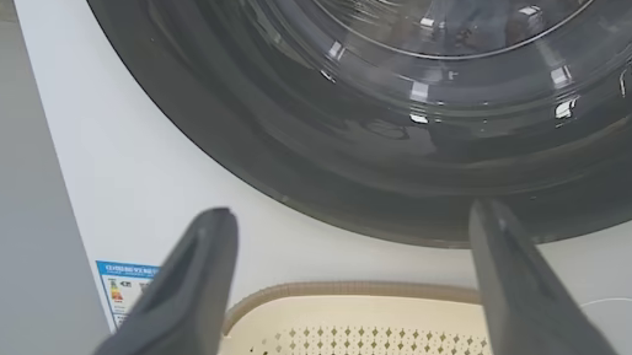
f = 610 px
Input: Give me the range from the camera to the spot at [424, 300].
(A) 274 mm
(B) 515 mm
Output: B
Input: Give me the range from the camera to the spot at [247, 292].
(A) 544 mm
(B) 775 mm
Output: A
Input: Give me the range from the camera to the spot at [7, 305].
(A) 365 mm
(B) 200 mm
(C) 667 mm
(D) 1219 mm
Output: C
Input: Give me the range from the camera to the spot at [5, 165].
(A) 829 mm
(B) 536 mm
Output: A
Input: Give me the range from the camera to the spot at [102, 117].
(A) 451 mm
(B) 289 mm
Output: A
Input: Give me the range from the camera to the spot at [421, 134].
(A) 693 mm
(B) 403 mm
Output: B
